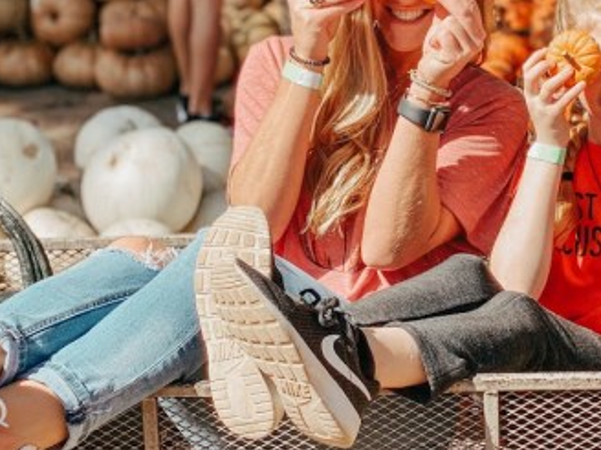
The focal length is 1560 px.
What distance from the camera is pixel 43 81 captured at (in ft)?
27.6

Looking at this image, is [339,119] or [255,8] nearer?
[339,119]

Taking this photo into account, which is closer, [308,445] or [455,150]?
[308,445]

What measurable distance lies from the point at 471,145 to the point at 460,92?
0.45 ft

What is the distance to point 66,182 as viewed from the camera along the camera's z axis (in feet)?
20.7

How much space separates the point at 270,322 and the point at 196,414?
0.37 meters

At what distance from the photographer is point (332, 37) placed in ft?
9.94

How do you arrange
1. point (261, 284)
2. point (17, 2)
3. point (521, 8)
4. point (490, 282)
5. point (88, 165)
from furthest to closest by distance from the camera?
point (17, 2)
point (521, 8)
point (88, 165)
point (490, 282)
point (261, 284)

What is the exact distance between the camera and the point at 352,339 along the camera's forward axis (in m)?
2.50

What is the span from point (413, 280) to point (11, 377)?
28.5 inches

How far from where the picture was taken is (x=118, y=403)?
2.58 m

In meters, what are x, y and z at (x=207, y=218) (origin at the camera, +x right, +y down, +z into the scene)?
(-0.33, -0.02, 5.58)

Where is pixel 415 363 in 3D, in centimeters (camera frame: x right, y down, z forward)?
(19, 23, 253)

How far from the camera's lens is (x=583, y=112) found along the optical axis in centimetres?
335

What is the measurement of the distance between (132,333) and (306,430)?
390mm

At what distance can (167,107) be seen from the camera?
8.00 m

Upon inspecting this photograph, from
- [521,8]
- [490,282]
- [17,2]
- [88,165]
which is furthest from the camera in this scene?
[17,2]

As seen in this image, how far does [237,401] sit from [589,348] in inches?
29.0

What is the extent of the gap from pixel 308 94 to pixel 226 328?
74 cm

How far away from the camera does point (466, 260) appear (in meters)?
2.82

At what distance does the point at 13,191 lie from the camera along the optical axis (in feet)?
18.6

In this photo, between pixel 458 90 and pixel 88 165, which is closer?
pixel 458 90

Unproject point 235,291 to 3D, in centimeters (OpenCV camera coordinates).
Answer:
(-10, 10, 238)
